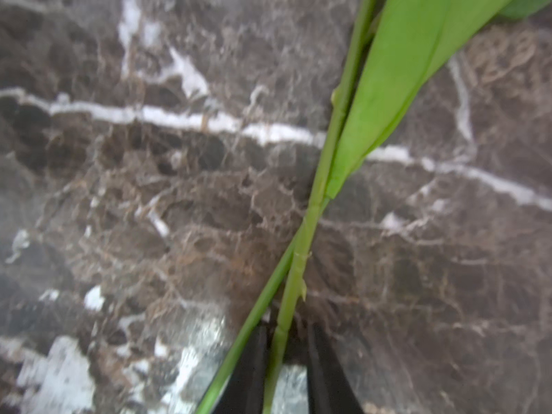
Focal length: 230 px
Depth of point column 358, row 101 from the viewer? 7.8 centimeters
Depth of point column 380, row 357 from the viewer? 9.7 centimeters
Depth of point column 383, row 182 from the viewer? 9.1 centimeters
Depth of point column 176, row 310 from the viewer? 9.8 centimeters
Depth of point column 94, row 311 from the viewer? 10.0 centimeters
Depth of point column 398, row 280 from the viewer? 9.4 centimeters
